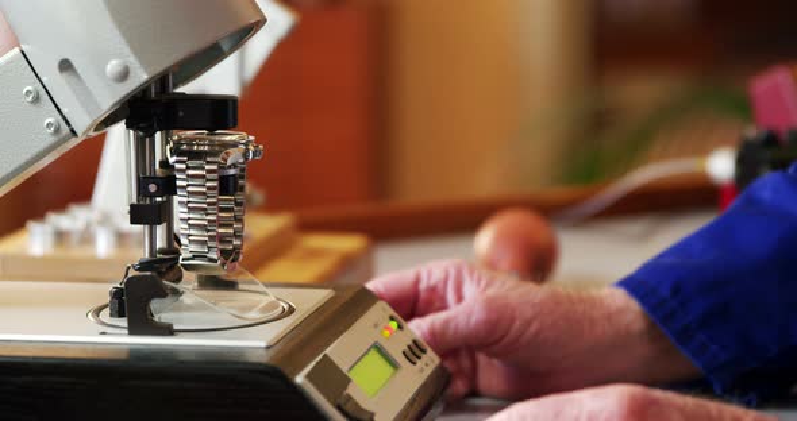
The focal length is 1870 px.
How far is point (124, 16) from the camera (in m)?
0.874
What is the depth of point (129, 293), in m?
0.902
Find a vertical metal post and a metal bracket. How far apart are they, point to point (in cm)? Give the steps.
Vertical metal post: pixel (164, 155), depth ≈ 92.3 cm
Metal bracket: pixel (142, 305), depth ≈ 90.1 cm
Gap in the image plane ≈ 7.3 cm
Depth gap = 92.3 − 90.1 = 2.2 cm
Straight-line distance = √(gap in the image plane² + depth gap²) = √(7.3² + 2.2²) = 7.6 cm
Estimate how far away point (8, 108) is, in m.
0.904
